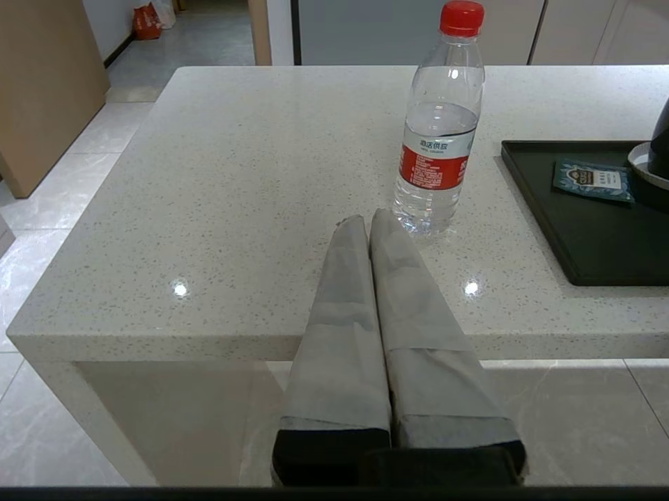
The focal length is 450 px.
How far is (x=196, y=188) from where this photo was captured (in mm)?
527

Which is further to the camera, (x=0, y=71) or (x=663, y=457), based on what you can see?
(x=0, y=71)

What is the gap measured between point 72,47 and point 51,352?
2.233 metres

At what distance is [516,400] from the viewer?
1202 mm

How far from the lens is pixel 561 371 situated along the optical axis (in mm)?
1264

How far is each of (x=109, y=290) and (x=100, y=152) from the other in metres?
1.931

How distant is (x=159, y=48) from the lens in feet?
9.590

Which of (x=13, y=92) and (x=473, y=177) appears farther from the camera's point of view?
(x=13, y=92)

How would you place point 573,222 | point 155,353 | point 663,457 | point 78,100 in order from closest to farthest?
point 155,353
point 573,222
point 663,457
point 78,100

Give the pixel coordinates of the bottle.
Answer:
(440, 132)

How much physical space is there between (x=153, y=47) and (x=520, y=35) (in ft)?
7.489

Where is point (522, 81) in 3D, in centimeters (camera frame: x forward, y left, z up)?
(74.5, -30.6, 27.6)

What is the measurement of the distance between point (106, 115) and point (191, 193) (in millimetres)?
2130

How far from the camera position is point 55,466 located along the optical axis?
3.520 feet

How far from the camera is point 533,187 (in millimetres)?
527

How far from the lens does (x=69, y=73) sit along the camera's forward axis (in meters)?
2.075

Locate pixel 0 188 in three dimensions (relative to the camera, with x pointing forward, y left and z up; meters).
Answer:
(1.860, 1.403, 0.262)

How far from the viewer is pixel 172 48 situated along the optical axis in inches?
115.11
